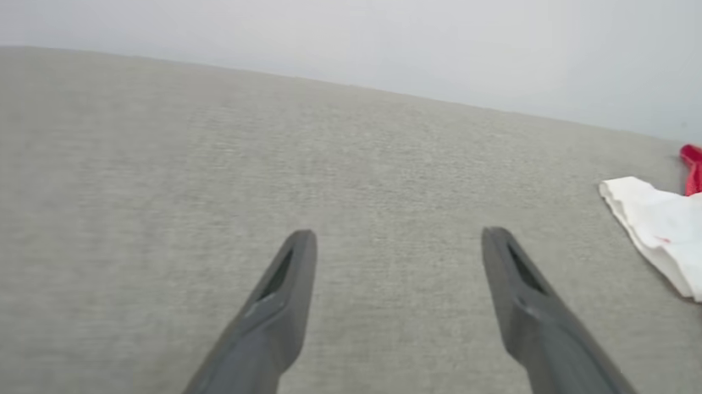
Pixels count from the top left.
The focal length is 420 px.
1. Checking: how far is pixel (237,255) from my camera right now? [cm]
19.8 cm
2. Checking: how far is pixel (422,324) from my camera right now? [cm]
18.3 cm
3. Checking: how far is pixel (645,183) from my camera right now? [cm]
28.5 cm
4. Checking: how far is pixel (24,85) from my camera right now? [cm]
29.1 cm
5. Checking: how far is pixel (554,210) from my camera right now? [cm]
25.3 cm
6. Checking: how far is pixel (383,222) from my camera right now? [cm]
22.5 cm
